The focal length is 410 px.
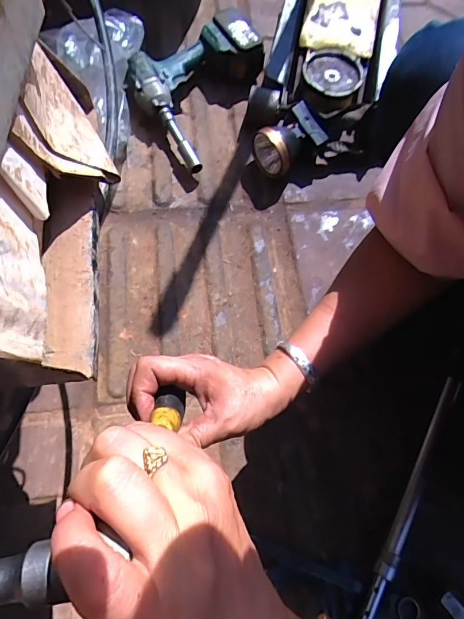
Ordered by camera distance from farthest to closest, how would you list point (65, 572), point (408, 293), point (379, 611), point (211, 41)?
point (211, 41) → point (379, 611) → point (408, 293) → point (65, 572)

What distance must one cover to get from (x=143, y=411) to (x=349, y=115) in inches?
25.94

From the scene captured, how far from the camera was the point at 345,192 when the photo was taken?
72.0cm

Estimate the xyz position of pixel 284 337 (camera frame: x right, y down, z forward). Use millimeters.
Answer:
(78, 42, 607)

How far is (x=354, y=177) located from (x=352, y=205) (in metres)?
0.059

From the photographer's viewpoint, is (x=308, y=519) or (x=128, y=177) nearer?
(x=308, y=519)

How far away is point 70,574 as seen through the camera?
0.403 feet

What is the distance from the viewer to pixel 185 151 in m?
0.688

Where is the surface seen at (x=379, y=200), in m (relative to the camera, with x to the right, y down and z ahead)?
(0.124, -0.091, 0.343)

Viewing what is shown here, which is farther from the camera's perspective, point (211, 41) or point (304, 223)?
point (211, 41)

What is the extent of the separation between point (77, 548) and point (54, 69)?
26.0cm

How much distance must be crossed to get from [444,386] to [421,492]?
0.479 ft

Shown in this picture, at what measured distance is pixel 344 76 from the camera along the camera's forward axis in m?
0.735

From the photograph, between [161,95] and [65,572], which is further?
[161,95]

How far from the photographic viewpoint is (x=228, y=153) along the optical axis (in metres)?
0.735

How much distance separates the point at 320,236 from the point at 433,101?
1.218 feet

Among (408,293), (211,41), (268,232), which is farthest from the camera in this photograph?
(211,41)

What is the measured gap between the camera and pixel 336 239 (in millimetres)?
674

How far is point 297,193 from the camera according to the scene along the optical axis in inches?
27.91

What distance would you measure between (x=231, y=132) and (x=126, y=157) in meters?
0.197

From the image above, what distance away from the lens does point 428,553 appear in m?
0.505

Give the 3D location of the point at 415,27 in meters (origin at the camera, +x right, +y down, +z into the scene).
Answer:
(0.371, -0.569, 0.827)

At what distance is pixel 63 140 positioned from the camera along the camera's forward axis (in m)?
0.232
